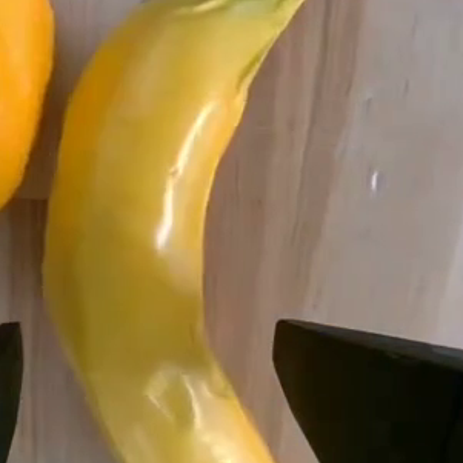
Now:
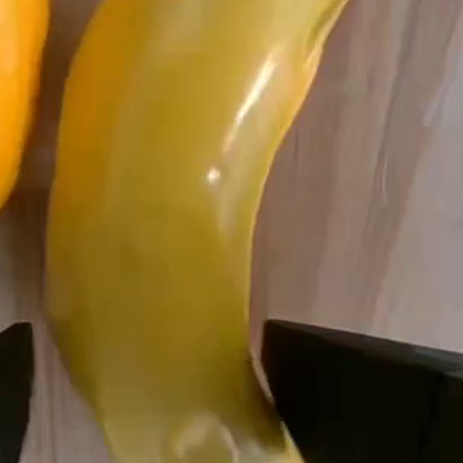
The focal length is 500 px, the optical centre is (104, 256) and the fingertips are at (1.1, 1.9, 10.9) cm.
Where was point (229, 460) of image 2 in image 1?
[189, 400]
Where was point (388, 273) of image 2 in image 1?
[313, 270]
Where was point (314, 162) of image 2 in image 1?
[251, 185]
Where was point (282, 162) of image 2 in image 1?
[226, 184]
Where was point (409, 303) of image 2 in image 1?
[332, 295]
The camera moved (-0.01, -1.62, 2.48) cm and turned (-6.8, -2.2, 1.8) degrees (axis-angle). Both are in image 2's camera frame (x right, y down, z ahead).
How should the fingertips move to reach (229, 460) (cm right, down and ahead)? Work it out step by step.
Match in image 1: (189, 400)
Lens distortion: small
With the camera's turn undone = (189, 400) rotated by (6.8, 2.2, -1.8) degrees = (210, 335)
Shift in y = 335 - 460 = -125 px
Pixels from centre = 335 - 256 = 79 px
Depth = (focal length · move down - pixels from centre · move ahead) / shift = (500 · (-1.62) - 79 · 2.48) / (-125) = (-810 - 195.92) / (-125) = -1005.92 / (-125) = 8.0 cm
Right of the camera = (x - centre x) · depth / focal length = (229 - 104) · 8.0 / 500 = 2.0 cm
Down from the camera = (y - centre y) · depth / focal length = (460 - 256) · 8.0 / 500 = 3.3 cm
From the fingertips = (right, down, depth) - fingertips = (2.0, 3.3, 8.0) - (1.1, 1.9, 10.9) = (0.9, 1.4, -2.9) cm
If I closed now, would that point be between the fingertips? maybe
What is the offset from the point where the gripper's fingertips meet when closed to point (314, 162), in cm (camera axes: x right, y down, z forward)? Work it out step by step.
Match in image 1: (251, 185)
Lens distortion: small
With the camera's turn undone = (251, 185) rotated by (6.8, 2.2, -1.8) degrees = (273, 117)
Shift in y = 117 - 162 = -45 px
Pixels from centre = 117 - 256 = -139 px
Depth = (focal length · move down - pixels from centre · move ahead) / shift = (500 · (-1.62) - (-139) · 2.48) / (-45) = (-810 - (-344.72)) / (-45) = -465.28 / (-45) = 10.3 cm
Right of the camera = (x - centre x) · depth / focal length = (314 - 104) · 10.3 / 500 = 4.3 cm
Down from the camera = (y - centre y) · depth / focal length = (162 - 256) · 10.3 / 500 = -1.9 cm
From the fingertips = (right, down, depth) - fingertips = (4.3, -1.9, 10.3) - (1.1, 1.9, 10.9) = (3.2, -3.8, -0.6) cm
If I closed now, would that point be between the fingertips? no
